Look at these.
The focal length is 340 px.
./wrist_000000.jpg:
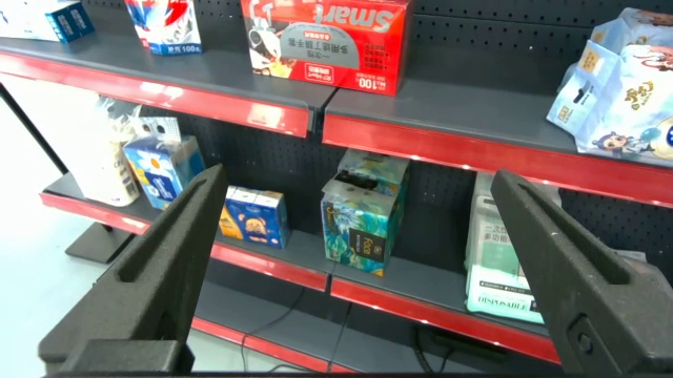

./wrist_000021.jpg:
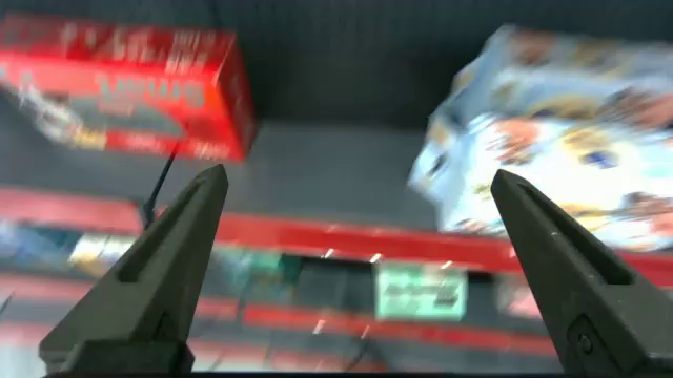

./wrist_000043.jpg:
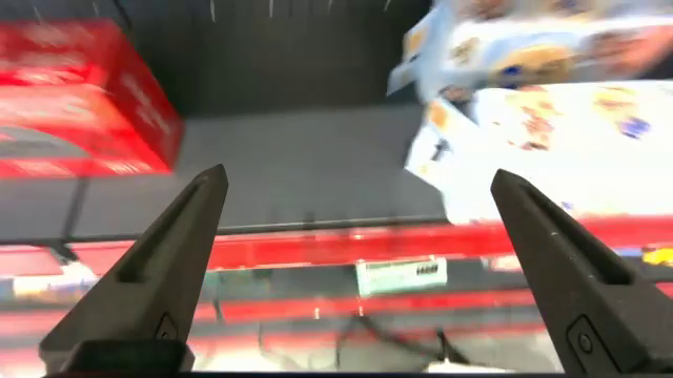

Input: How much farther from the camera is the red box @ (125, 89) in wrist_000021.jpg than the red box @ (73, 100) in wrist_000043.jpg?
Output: 0.074 m
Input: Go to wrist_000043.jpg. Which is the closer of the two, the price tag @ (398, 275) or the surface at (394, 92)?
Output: the surface at (394, 92)
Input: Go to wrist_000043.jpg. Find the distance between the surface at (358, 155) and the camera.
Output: roughly 0.348 m
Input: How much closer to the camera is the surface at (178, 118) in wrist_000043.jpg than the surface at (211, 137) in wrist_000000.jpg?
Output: 0.591 m
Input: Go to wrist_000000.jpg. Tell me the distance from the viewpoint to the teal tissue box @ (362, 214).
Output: roughly 0.618 m
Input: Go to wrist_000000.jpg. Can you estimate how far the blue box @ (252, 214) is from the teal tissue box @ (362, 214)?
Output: roughly 0.232 m
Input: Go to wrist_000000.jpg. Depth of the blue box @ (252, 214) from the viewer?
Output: roughly 0.705 m
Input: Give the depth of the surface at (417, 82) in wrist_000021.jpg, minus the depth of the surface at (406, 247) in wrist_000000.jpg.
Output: -0.312 m
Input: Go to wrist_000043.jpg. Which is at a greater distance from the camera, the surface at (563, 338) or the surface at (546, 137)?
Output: the surface at (546, 137)
